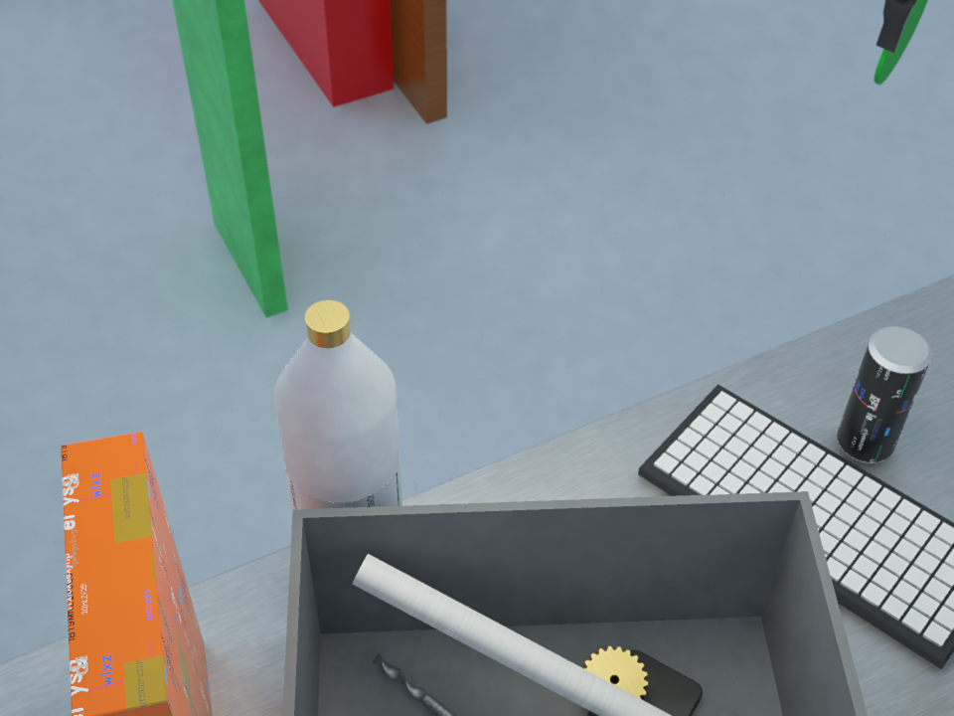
From the camera's point of view, is point (810, 540) more than 0.51 meters away? Write 1 for yes and 0 for no.

1

From the camera, how far is the keyboard at (852, 509)? I need it in m.

About 1.150 meters.

ok so the bottle at (338, 419) and the coaster at (893, 57), which one is further away from the camera in this shot

The coaster.

Would you say point (767, 122) is behind point (701, 699), depth-wise, from the camera's view? Write 1 for yes and 0 for no.

1

Point (567, 584) is how far from the camera? I need it in m.

About 1.041 meters.

Let me check the distance from the coaster at (893, 57) to the keyboard at (852, 509). I need it in m.

About 0.388 meters.

What depth would a depth sensor at the camera report for point (759, 486)? I need it in m.

About 1.165 meters.

